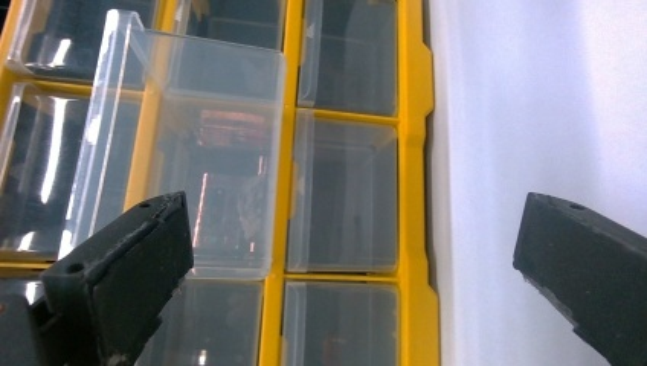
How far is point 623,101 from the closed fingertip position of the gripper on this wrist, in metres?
0.106

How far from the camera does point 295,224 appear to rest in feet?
0.750

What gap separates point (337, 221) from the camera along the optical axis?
0.242 metres

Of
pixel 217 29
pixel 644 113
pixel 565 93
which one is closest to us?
pixel 644 113

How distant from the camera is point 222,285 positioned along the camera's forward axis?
22.5 centimetres

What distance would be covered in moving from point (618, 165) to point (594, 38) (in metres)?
0.053

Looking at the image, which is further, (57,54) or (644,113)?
(57,54)

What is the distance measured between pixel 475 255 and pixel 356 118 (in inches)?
5.12

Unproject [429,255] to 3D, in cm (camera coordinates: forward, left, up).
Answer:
(25.1, -8.0, -5.5)

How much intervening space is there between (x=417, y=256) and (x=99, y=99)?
0.689 ft

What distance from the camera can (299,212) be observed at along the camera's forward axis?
0.753 feet

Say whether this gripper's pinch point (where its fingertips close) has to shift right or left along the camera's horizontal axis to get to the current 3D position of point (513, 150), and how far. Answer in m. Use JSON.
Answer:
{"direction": "right", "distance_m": 0.090}

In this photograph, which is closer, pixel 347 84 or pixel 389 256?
pixel 389 256

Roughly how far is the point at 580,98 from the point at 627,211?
0.050 meters

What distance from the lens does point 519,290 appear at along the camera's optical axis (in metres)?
0.161

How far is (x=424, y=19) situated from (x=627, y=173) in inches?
8.65

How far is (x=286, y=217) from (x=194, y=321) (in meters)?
0.091

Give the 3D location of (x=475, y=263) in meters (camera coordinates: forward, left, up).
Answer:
(0.196, -0.090, -0.048)

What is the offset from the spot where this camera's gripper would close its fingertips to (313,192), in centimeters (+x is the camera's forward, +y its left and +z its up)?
(12.9, 1.7, 0.0)

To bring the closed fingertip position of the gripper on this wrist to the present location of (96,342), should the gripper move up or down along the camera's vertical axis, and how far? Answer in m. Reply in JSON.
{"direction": "down", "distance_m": 0.020}

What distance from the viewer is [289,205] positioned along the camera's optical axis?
23.3 cm

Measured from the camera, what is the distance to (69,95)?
0.232 m

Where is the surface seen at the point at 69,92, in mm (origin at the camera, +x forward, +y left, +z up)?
(231, 178, 64)

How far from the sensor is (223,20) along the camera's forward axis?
10.42 inches

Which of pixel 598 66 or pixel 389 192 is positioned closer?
pixel 598 66

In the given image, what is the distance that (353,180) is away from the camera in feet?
0.825

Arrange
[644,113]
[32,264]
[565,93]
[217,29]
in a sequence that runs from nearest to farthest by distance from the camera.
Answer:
1. [644,113]
2. [565,93]
3. [32,264]
4. [217,29]
